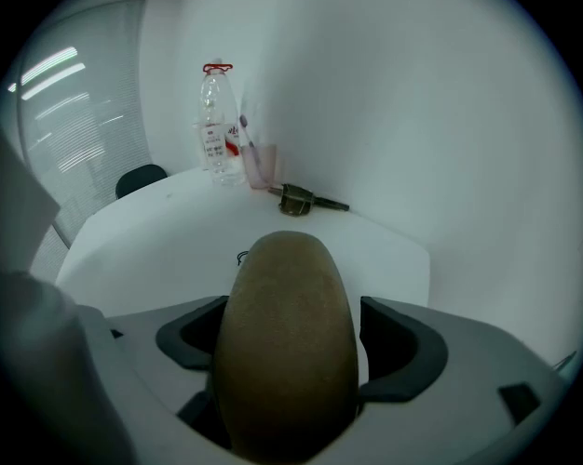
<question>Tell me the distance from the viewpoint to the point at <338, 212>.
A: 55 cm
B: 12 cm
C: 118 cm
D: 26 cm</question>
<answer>D</answer>
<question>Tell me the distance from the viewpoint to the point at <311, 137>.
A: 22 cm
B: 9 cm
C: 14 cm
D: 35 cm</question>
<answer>A</answer>
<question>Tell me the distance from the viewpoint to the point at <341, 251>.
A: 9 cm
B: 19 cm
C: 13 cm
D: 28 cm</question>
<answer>B</answer>
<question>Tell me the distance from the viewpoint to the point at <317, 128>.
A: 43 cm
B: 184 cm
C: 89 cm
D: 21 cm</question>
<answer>D</answer>
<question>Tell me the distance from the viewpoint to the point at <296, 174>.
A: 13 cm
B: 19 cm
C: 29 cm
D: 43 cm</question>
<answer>C</answer>
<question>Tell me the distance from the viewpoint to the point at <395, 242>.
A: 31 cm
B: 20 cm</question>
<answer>B</answer>
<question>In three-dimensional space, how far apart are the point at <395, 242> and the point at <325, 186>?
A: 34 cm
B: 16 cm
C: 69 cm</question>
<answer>B</answer>
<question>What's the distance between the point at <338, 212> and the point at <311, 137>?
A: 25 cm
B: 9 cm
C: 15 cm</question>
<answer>C</answer>
